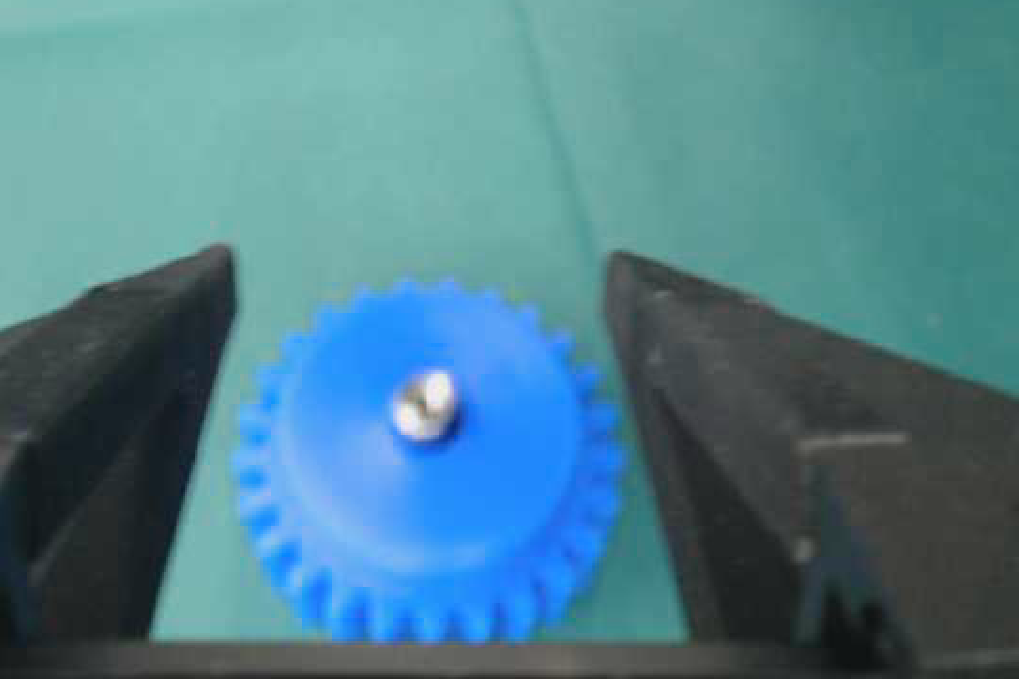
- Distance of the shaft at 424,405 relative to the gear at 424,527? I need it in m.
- 0.023 metres.
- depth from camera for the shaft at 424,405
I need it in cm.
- 23.8 centimetres.
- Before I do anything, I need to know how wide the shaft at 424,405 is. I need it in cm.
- 1.2 centimetres.
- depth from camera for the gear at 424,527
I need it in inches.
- 9.1 inches.
